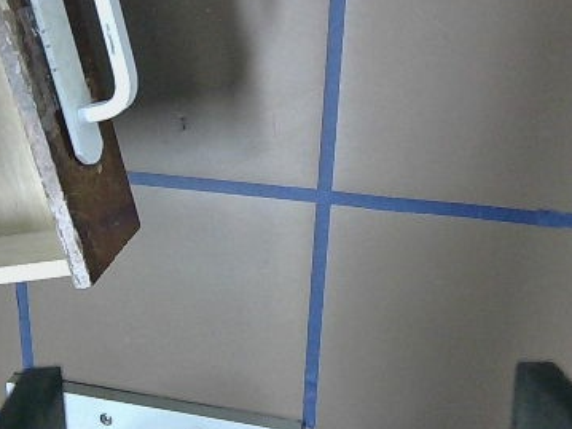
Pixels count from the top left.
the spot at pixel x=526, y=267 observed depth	19.8 inches.
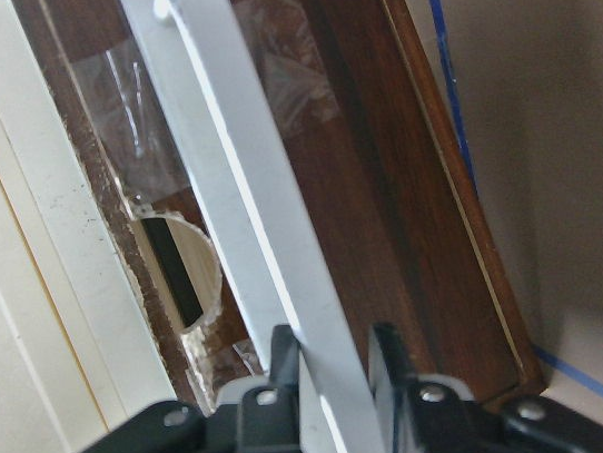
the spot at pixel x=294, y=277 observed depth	5.3 inches.
